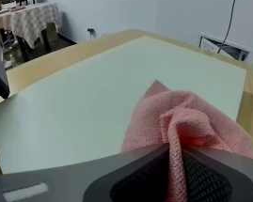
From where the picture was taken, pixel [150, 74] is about 20 cm away.
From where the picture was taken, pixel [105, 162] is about 9 cm away.
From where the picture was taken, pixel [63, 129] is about 15 cm away.
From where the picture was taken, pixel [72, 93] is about 18 cm away.
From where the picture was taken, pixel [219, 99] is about 15 cm away.
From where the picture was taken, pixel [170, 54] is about 24 cm away.
